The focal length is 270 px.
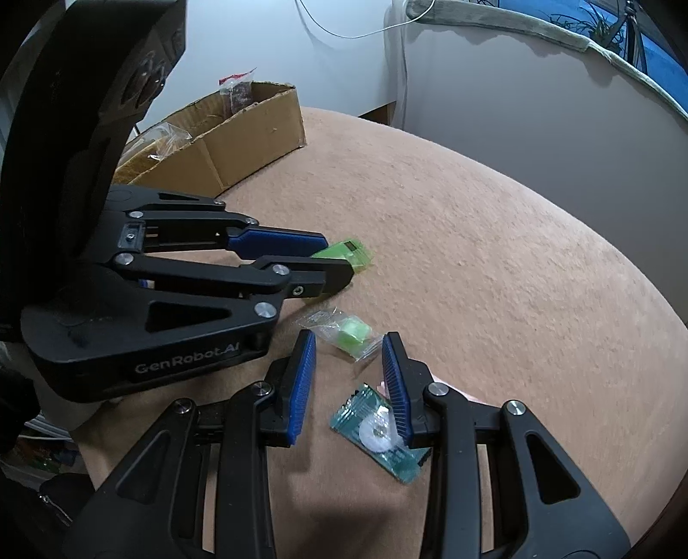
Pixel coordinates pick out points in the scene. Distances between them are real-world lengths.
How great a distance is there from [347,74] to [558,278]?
571 mm

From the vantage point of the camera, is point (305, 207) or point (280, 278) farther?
point (305, 207)

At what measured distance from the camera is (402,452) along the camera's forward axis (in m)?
0.09

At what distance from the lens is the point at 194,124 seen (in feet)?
0.90

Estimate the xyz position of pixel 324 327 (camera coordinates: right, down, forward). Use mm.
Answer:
(-10, 27, 128)

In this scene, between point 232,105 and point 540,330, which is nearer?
point 540,330

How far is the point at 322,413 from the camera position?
109 millimetres

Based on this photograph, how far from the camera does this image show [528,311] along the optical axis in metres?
0.12

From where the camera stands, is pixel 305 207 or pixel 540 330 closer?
pixel 540 330

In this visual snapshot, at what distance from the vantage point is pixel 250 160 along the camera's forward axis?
21.3cm

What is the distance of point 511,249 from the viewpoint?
0.15 meters

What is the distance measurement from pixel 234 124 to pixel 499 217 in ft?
0.71

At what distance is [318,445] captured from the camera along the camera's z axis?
10.0cm

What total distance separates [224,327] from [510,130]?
66.3cm

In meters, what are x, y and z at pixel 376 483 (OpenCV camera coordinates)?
(0.013, 0.092, 0.087)

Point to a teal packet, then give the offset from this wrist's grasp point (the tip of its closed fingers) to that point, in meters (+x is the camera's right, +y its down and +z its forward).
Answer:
[379, 430], offset (0.013, 0.032, -0.031)

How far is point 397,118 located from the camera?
0.68 metres

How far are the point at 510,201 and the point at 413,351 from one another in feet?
0.47

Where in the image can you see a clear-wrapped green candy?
(351, 336)
